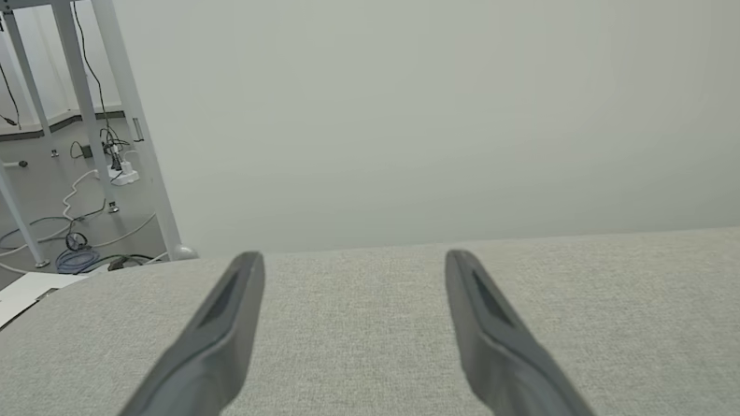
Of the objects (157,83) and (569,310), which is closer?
(569,310)

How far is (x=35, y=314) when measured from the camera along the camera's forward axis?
16.05 inches

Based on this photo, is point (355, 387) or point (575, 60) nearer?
point (355, 387)

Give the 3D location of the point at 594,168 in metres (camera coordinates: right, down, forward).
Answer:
(0.312, -0.055, 0.659)

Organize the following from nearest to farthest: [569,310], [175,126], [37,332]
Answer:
[569,310] < [37,332] < [175,126]

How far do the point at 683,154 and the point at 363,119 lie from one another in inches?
17.29

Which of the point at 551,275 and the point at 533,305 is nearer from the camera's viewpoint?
the point at 533,305

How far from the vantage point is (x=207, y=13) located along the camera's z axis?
58.2cm

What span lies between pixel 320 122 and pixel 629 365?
18.70 inches

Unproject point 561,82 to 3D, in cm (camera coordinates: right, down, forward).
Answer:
(24.4, -16.1, 60.9)

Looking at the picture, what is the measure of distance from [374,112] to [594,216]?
359 mm

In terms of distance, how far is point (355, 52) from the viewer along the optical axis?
598 mm

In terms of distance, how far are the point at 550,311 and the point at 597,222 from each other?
1.374 feet

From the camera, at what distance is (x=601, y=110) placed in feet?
2.049

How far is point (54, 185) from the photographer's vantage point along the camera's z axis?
73.21 inches

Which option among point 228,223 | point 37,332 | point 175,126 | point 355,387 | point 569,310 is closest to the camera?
point 355,387

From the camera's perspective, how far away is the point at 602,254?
41.2 cm

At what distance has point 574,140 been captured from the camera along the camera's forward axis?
2.106 feet

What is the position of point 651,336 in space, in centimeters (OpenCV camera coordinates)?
(18.3, 8.3, 30.2)

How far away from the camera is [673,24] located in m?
0.580

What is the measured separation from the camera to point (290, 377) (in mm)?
289

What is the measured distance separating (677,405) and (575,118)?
0.452 meters

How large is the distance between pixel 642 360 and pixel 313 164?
48.4cm
